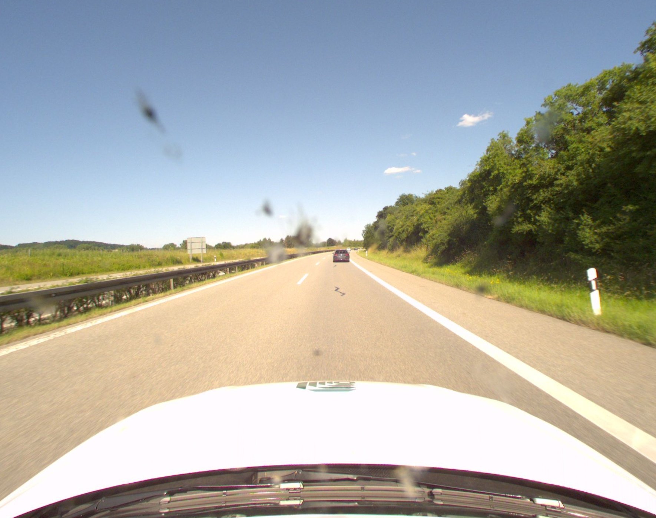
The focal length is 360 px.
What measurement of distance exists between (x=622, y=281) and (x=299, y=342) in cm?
1020

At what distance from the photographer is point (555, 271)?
1464 centimetres

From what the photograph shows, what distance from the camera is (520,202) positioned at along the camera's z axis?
14994 mm

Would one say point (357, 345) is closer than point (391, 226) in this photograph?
Yes

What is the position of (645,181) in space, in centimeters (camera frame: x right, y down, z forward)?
(946, -229, 1086)

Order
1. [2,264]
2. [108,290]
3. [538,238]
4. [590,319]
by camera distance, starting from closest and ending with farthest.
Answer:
[590,319]
[108,290]
[538,238]
[2,264]

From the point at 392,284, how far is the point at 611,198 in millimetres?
7940

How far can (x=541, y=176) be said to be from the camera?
13954 millimetres

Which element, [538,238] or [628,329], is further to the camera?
[538,238]

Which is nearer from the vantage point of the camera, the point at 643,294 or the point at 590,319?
the point at 590,319

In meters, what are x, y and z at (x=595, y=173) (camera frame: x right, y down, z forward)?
(9.17, -2.93, 12.47)

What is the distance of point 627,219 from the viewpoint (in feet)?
37.6

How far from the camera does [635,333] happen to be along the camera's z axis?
19.8ft

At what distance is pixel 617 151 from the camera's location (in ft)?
35.2

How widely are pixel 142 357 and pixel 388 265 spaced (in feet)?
84.7

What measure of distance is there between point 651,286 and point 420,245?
3005cm

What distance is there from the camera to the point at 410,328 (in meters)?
6.84

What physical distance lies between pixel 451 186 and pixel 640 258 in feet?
111

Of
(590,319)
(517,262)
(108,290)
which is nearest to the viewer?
(590,319)

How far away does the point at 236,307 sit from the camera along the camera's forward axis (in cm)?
946

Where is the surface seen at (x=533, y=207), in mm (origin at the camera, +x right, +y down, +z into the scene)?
(8505, -2130, 15043)

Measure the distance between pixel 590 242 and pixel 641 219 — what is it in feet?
4.63

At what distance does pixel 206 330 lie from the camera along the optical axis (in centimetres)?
676
